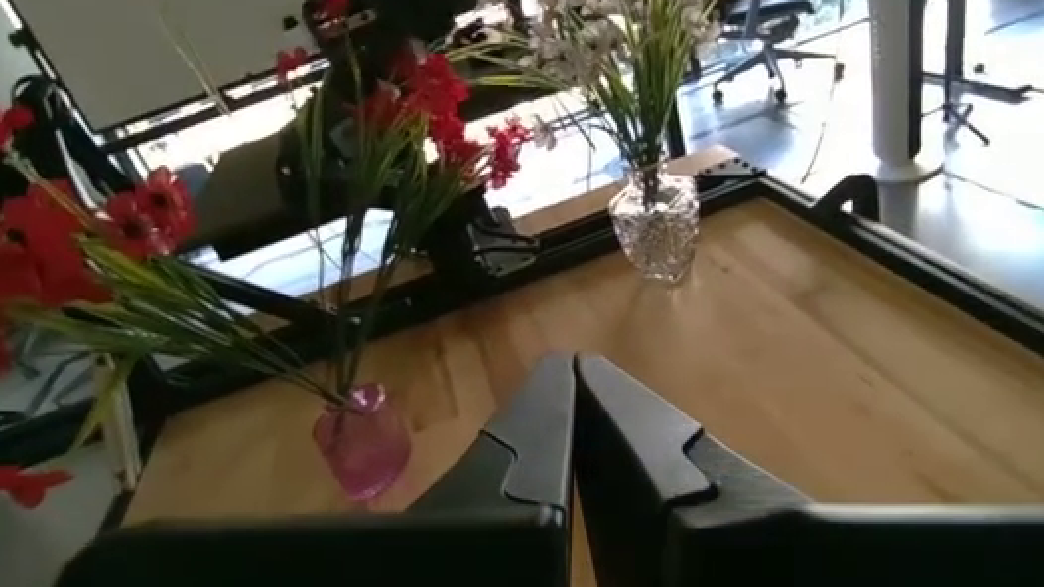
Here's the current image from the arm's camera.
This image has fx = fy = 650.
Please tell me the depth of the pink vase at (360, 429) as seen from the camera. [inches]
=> around 19.9 inches
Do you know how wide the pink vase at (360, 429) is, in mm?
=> around 68 millimetres
